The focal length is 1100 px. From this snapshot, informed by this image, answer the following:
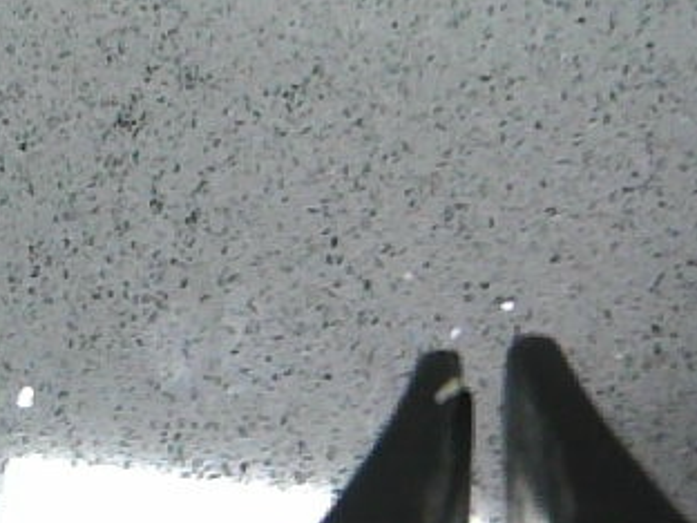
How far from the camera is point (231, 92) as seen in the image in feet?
1.04

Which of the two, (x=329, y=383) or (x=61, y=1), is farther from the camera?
(x=61, y=1)

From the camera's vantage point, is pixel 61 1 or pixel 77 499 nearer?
pixel 77 499

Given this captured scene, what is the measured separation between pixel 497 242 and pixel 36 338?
131 mm

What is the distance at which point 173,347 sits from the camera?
31.3 cm

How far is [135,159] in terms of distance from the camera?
1.059ft

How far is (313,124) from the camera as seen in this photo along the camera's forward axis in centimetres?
30.9

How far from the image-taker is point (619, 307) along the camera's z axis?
0.918 feet

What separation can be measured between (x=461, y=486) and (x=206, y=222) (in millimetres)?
235

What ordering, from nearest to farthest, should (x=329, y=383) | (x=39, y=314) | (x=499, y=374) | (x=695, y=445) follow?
1. (x=499, y=374)
2. (x=695, y=445)
3. (x=329, y=383)
4. (x=39, y=314)

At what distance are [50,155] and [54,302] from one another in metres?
0.04

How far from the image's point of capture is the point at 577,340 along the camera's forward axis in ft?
0.92

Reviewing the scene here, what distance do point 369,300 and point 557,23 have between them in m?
0.09

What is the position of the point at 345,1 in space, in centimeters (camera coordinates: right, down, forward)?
(-0.1, -7.4, 31.1)

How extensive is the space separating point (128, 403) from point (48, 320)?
34mm

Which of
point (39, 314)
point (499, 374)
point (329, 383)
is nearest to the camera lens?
point (499, 374)

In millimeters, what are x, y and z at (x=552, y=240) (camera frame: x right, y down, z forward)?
(53, -5, 287)

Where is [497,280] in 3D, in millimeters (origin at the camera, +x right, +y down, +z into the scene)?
(39, 5, 290)

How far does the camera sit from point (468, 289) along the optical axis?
0.956 ft

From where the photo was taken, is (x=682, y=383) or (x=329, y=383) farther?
(x=329, y=383)

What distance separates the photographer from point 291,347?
30.3 cm

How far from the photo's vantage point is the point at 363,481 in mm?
88

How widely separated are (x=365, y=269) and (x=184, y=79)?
0.08 meters
